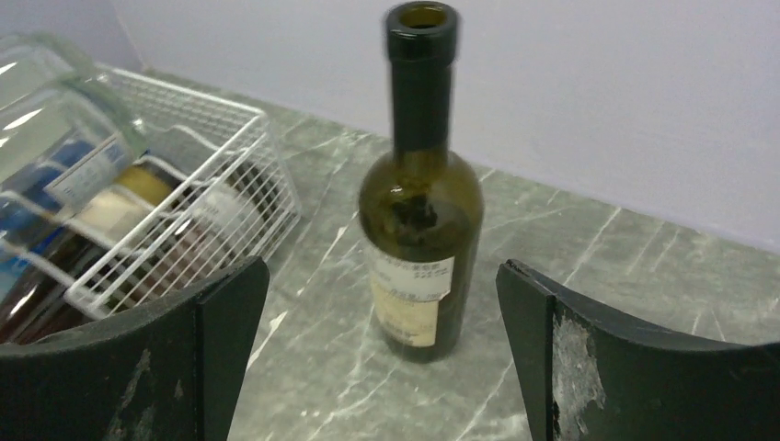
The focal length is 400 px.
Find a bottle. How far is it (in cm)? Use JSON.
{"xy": [420, 206], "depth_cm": 20.7}
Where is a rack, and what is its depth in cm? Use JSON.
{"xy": [223, 220], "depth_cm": 37.6}
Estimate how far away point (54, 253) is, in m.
0.362
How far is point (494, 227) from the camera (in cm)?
44.6
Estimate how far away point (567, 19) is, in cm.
35.0
